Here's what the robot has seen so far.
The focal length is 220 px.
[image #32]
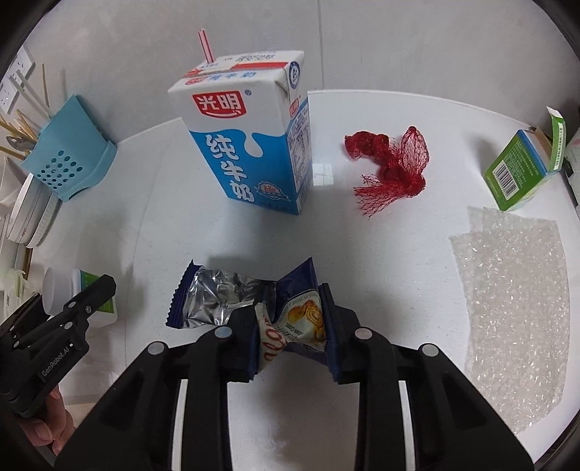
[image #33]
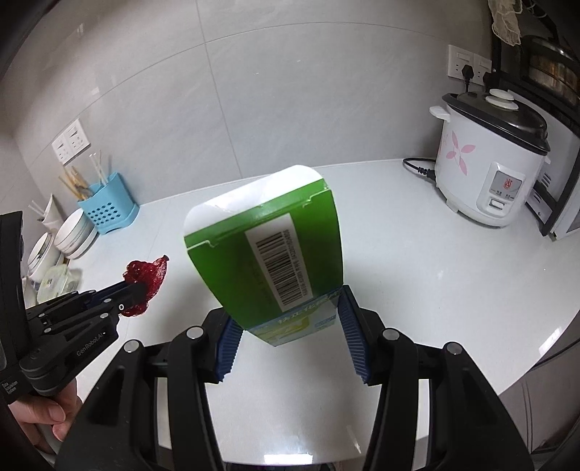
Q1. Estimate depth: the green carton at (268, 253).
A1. 6.9 centimetres.

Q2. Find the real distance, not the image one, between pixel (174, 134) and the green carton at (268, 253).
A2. 48.6 centimetres.

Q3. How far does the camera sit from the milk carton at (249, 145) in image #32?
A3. 11.3 centimetres.

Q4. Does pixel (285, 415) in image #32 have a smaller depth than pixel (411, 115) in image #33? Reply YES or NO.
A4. YES.

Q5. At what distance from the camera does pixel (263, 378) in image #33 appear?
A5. 22.9 centimetres.

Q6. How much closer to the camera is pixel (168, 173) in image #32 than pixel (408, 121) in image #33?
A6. 22.3 centimetres.

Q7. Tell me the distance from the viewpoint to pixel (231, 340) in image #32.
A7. 7.1 centimetres.

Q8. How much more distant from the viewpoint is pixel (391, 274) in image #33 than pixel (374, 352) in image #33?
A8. 23.4 centimetres.

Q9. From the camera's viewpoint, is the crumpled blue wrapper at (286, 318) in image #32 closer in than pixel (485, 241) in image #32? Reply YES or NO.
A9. YES.

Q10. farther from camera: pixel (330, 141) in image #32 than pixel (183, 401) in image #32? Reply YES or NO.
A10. YES.

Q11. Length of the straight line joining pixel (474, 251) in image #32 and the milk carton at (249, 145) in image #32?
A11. 18.4 centimetres.

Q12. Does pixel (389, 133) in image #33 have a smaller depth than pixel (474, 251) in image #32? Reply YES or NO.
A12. NO.

